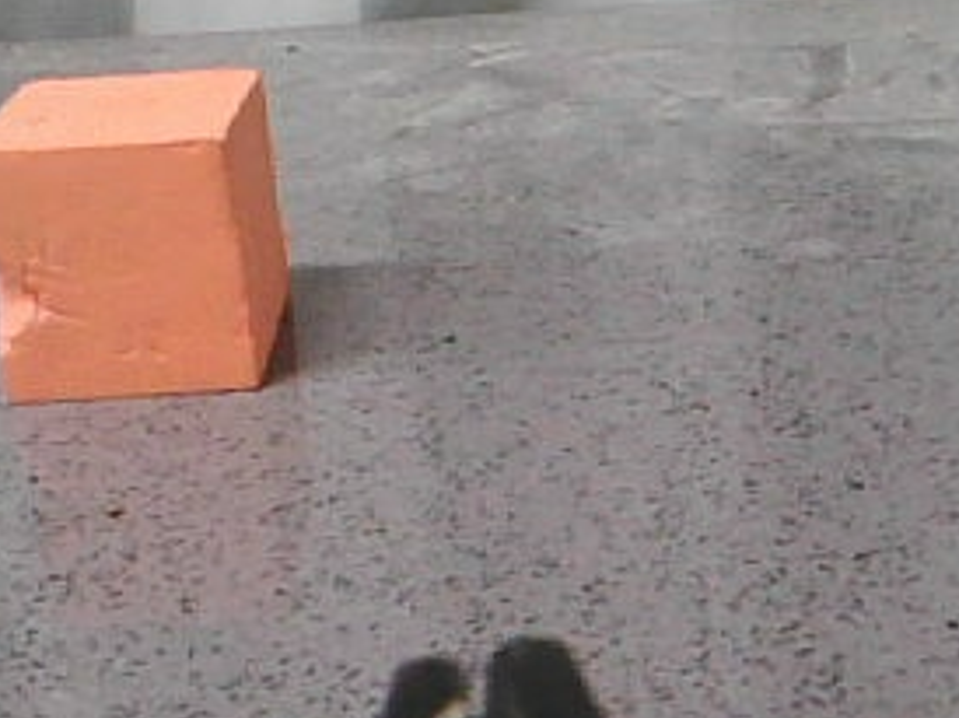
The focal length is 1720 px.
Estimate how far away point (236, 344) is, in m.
0.396
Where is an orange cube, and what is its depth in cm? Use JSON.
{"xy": [127, 236], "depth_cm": 38.5}
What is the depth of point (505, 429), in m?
0.373
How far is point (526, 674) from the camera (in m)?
0.107
